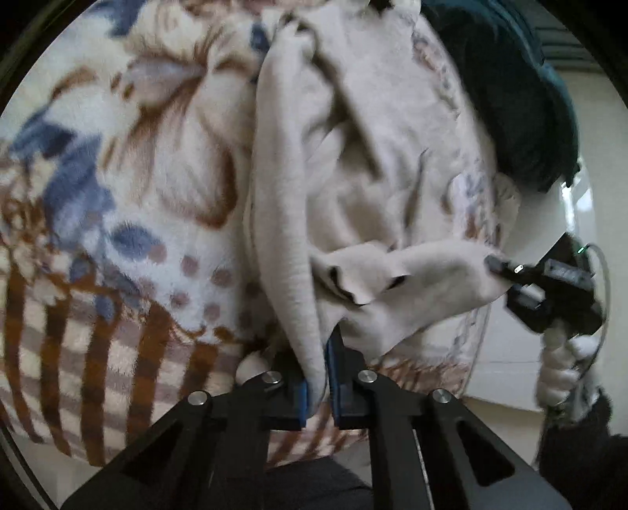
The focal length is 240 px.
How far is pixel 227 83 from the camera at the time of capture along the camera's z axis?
0.096m

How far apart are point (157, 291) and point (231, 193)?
0.204 feet

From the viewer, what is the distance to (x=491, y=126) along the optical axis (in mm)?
520

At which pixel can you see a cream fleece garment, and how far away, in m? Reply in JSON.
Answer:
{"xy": [365, 157], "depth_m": 0.163}

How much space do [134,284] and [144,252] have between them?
16 millimetres

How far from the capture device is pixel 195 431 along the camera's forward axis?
0.053m

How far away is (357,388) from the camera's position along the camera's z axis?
0.254 feet

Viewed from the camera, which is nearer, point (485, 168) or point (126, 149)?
point (126, 149)

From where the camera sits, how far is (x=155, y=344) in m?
0.098

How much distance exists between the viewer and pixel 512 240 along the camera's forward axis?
2.157 feet

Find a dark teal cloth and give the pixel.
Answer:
(518, 98)

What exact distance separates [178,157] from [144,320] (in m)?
0.080

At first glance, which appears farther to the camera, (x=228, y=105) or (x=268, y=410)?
(x=228, y=105)

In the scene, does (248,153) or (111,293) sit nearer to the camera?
(111,293)

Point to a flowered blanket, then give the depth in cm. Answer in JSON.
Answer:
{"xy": [118, 196], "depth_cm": 7.9}

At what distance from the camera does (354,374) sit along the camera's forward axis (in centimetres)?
8.3

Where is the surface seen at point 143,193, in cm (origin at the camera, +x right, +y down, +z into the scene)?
(-8.0, -3.6, 8.7)

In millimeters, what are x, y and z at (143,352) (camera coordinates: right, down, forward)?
(-86, 41, 94)

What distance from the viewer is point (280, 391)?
0.077m
